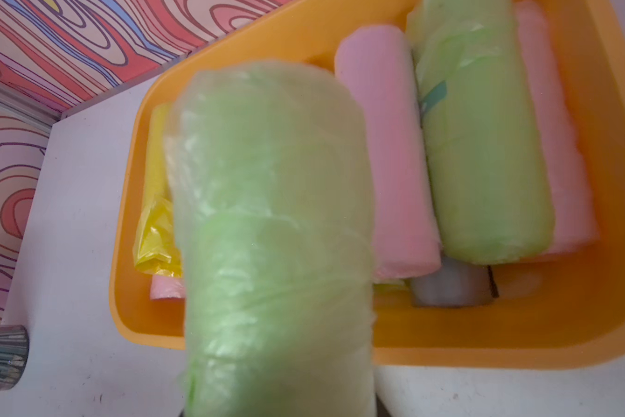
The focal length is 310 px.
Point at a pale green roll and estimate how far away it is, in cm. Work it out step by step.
Position in the image: (266, 149)
Endpoints: (186, 288), (371, 275)
Span in the image = √((371 − 186)² + (288 − 275)²) = 185 px
Real span ≈ 4.3 cm
Depth = focal length × real span ÷ span in the image = 310 × 4.3 ÷ 185 = 7.2 cm
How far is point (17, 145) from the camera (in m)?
0.610
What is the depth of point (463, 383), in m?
0.198
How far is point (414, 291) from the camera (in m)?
0.190
